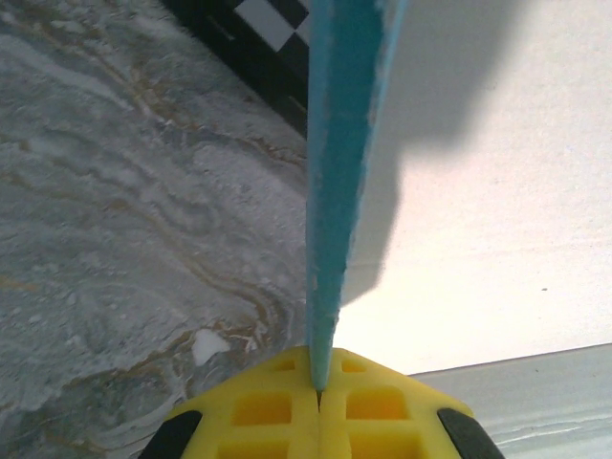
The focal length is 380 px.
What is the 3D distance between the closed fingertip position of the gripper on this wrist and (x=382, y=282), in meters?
0.029

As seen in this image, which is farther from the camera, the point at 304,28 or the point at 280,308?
the point at 304,28

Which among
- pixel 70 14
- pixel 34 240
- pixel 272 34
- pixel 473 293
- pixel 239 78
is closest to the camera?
pixel 473 293

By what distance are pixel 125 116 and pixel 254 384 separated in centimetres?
20.6

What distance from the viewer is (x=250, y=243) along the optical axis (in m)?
0.250

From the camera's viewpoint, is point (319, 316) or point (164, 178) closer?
point (319, 316)

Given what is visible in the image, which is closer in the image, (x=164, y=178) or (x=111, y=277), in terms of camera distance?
(x=111, y=277)

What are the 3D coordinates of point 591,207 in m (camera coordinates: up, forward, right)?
(0.006, 0.102, 0.077)

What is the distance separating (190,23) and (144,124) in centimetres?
10.0

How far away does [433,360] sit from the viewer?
0.131 m

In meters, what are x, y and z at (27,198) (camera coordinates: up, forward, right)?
(0.015, 0.176, -0.135)

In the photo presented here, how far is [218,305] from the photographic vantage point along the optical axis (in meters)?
0.220

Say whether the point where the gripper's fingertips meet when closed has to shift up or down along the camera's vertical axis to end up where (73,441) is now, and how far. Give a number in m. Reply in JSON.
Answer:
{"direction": "down", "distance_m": 0.054}

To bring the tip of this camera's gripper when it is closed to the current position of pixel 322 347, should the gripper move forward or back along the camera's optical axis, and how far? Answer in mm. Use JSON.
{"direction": "back", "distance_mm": 27}

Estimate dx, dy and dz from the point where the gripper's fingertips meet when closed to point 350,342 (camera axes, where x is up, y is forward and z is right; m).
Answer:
(0.000, 0.023, 0.011)

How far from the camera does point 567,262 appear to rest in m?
0.114

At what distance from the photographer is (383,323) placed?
114mm

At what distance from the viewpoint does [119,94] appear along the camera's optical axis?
0.739 ft

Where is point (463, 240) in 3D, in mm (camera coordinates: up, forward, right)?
(-3, 100, 41)

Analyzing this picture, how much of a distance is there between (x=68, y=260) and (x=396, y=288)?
0.158 meters

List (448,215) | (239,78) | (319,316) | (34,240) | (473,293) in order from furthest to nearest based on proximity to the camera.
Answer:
(239,78), (34,240), (473,293), (448,215), (319,316)

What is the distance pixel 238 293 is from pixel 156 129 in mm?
114

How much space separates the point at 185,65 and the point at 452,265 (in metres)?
0.243

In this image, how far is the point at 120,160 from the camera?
0.212 metres

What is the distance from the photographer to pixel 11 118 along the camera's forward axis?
0.602 ft

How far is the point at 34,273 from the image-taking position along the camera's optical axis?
0.168 meters
